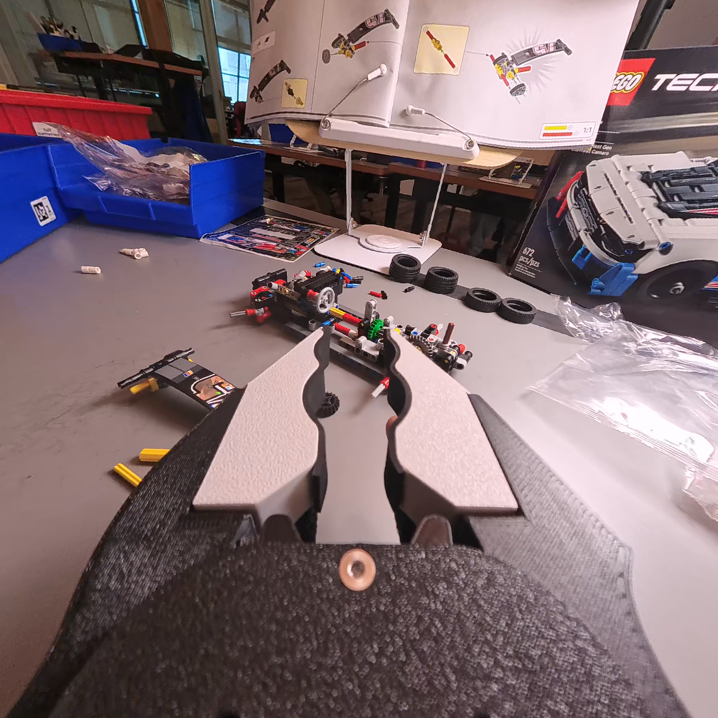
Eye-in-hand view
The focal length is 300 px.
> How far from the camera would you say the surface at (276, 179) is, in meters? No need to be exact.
About 2.30 meters from the camera.
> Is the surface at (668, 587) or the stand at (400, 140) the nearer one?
The surface at (668, 587), I think.
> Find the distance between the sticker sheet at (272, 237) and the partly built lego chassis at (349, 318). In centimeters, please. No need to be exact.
It's about 32 centimeters.
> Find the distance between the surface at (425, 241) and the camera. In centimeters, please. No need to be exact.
Its depth is about 53 centimeters.
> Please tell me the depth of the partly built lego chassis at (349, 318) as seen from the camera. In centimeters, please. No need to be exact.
It's about 29 centimeters away.
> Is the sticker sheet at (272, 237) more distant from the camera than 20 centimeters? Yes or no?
Yes.
